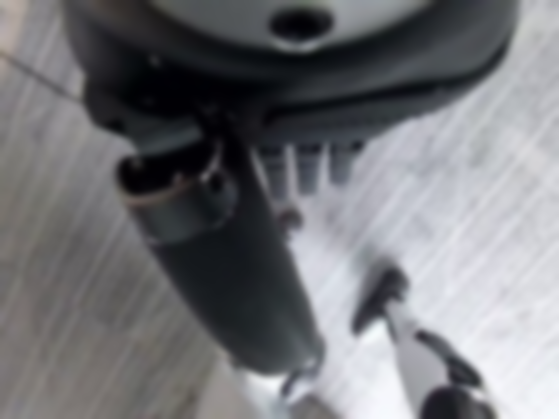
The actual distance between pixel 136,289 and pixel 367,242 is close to 0.570 m.
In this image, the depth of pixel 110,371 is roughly 0.702 m.
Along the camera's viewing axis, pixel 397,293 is 0.574 m out.
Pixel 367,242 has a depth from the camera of 0.616 m.
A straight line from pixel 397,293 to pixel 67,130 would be 0.813 m long.
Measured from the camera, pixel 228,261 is 0.072 m away.
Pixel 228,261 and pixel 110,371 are 0.853 m apart.
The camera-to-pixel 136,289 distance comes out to 0.656 m.
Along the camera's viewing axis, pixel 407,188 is 0.590 m out.
